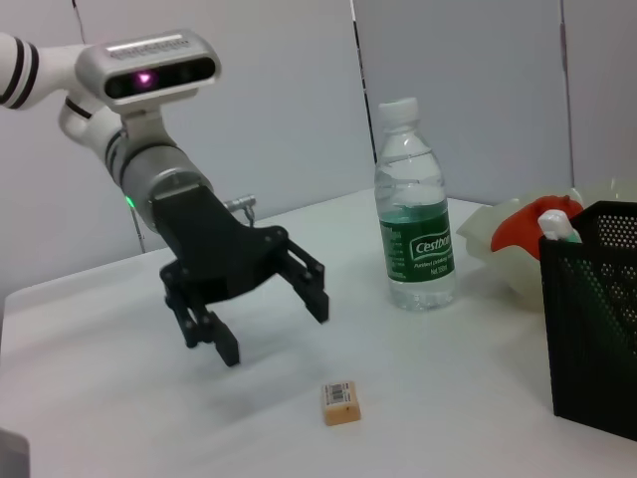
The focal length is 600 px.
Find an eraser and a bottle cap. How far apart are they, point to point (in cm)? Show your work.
Eraser: pixel (341, 408), depth ≈ 38.2 cm
Bottle cap: pixel (399, 114), depth ≈ 48.2 cm
Offset in the image plane ≈ 21.3 cm
Depth offset = 48.2 − 38.2 = 10.0 cm
Straight-line distance = √(offset in the image plane² + depth offset²) = √(21.3² + 10.0²) = 23.5 cm
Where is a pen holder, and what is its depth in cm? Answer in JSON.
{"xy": [589, 278], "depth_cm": 30.8}
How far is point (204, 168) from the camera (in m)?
0.93
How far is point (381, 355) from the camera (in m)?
0.46
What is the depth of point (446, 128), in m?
0.84
